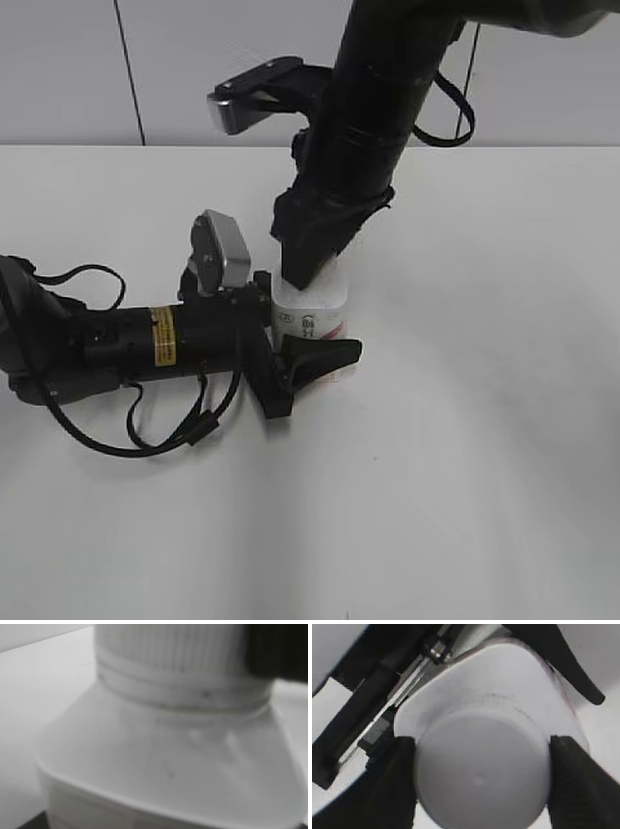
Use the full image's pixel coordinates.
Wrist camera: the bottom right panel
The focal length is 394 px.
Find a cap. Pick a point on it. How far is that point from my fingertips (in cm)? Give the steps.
Where the fingertips would meet: at (483, 766), depth ≈ 12.1 cm
Cap: at (479, 783), depth ≈ 10.4 cm
Ahead = object depth - fingertip depth = 10.4 - 12.1 = -1.7 cm
Right of the fingertips ≈ -0.1 cm
Down from the fingertips ≈ 0.1 cm
Total distance = √(ahead² + right² + down²) = √((-1.7)² + (-0.1)² + 0.1²) = 1.7 cm
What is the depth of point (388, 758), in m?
0.102
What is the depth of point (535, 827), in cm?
24.2
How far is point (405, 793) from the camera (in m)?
0.104
